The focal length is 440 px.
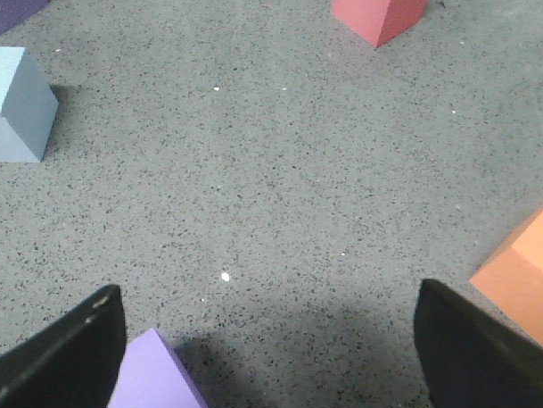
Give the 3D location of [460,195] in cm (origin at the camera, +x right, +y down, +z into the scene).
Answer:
(14.3, -0.7, 33.5)

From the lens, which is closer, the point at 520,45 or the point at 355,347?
the point at 355,347

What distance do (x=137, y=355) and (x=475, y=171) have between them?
277mm

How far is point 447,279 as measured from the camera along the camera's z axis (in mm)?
304

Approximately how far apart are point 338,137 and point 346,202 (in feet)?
0.198

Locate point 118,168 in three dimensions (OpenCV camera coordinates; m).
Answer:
(-0.118, -0.028, 0.339)

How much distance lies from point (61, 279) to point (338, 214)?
0.196m

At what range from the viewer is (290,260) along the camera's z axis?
307 mm

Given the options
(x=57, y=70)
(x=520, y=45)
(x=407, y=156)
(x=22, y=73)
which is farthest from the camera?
(x=520, y=45)

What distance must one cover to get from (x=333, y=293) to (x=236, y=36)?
0.255 metres

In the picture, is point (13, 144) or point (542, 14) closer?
point (13, 144)

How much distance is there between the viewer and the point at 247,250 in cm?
31.0

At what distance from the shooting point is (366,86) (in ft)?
1.262

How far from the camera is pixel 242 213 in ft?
1.059

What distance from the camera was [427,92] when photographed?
383 mm

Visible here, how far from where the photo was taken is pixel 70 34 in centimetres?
40.5

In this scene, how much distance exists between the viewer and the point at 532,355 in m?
0.080

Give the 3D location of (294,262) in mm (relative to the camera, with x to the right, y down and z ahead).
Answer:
(16, 41, 306)

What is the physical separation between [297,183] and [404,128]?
0.346ft

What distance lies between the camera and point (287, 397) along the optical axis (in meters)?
0.267

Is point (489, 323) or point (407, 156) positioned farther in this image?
point (407, 156)

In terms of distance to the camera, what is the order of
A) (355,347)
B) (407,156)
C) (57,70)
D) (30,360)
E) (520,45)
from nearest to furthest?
(30,360) → (355,347) → (407,156) → (57,70) → (520,45)

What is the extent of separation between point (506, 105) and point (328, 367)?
0.269 m
